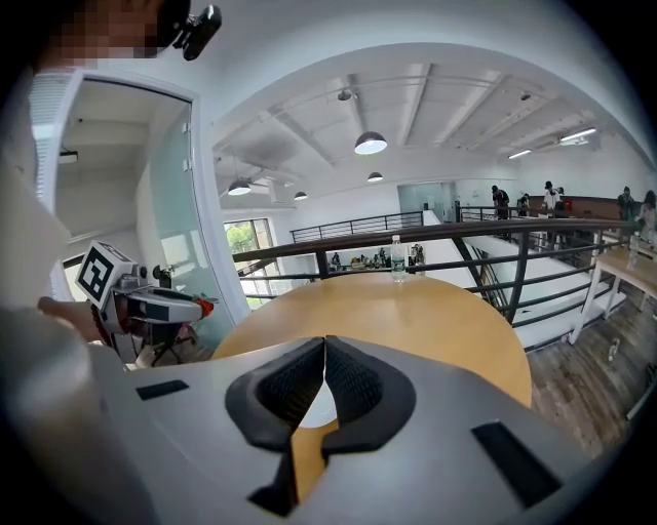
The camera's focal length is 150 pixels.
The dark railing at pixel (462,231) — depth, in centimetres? Approx. 69.2 centimetres.
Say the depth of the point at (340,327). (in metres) Approx. 0.494 metres.
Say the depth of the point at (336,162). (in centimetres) Approx. 551.4 centimetres.
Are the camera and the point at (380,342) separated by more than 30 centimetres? Yep.
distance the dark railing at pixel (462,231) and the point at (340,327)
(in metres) Approx. 0.817 metres.
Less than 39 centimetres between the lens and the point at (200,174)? Nope.
